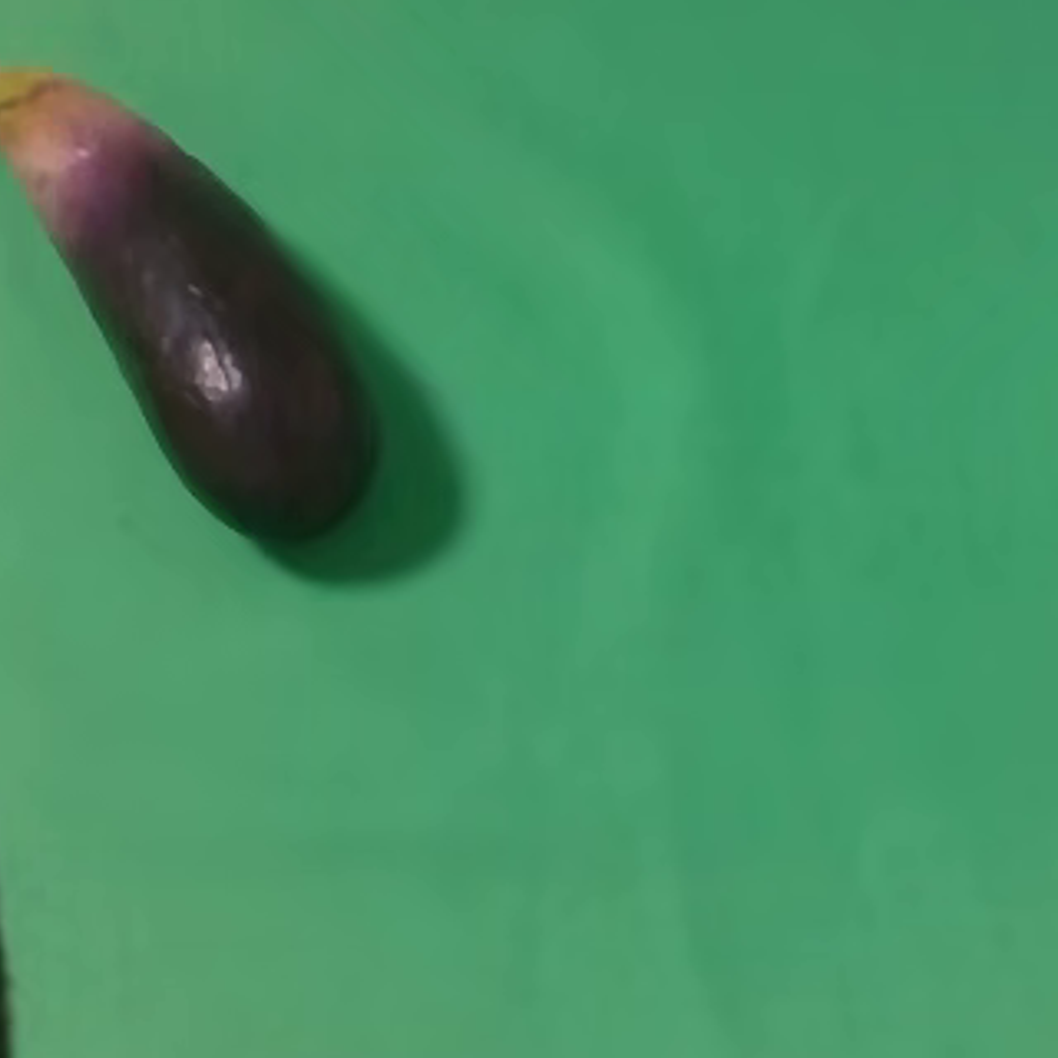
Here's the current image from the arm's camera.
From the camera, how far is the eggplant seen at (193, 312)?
about 0.408 metres
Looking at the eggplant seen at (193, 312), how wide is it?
about 0.039 metres
